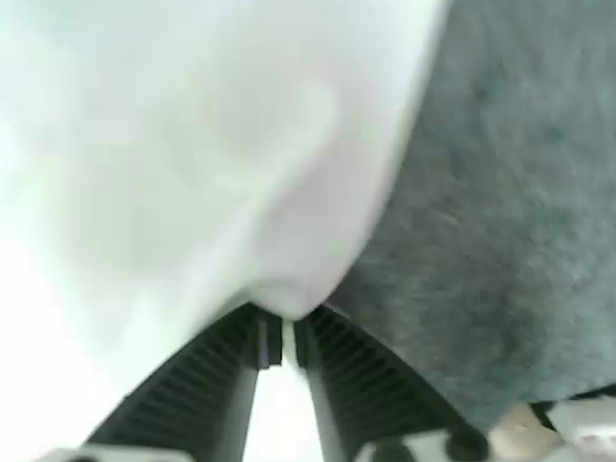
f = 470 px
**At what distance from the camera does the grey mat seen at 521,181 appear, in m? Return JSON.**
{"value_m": 0.160}

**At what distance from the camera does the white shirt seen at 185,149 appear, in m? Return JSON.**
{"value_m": 0.140}

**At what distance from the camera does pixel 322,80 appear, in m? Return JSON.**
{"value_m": 0.132}

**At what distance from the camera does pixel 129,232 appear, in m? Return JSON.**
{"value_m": 0.149}

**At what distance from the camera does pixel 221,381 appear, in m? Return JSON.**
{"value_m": 0.098}

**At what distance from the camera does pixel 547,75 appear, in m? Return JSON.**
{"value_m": 0.146}

